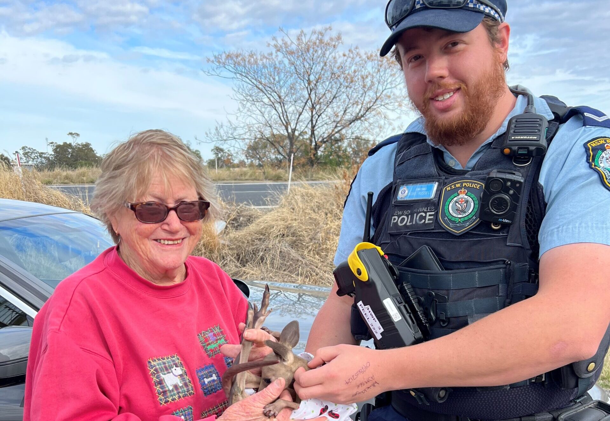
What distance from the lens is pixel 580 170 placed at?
1391 millimetres

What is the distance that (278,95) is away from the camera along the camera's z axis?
1741 cm

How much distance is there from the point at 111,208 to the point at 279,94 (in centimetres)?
1629

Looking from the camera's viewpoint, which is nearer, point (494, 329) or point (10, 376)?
point (494, 329)

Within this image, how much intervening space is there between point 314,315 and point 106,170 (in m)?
1.81

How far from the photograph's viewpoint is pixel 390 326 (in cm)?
160

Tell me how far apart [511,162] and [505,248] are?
0.29 meters

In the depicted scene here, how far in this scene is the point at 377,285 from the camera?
5.29ft

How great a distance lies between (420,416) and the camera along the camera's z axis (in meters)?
1.68

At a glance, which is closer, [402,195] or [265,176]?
[402,195]

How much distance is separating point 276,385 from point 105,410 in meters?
0.50

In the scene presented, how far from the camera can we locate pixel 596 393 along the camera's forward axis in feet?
7.81

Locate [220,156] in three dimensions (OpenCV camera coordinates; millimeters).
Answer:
(-3267, -2082, 18062)

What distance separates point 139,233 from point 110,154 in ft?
1.09

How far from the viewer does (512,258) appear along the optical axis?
4.88 ft

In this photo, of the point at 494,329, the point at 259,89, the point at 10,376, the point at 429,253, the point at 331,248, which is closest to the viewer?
the point at 494,329

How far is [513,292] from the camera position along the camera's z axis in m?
1.47

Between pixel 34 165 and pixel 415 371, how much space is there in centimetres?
1024

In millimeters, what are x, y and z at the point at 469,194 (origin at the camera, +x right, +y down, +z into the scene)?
(562, -55, 1607)

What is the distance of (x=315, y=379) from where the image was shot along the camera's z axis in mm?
1390

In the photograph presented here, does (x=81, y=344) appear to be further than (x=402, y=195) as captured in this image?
No

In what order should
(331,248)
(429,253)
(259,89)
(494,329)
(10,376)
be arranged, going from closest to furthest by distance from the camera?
1. (494,329)
2. (429,253)
3. (10,376)
4. (331,248)
5. (259,89)

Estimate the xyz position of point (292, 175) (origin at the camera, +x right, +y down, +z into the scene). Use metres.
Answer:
(-0.32, -0.94, 12.48)
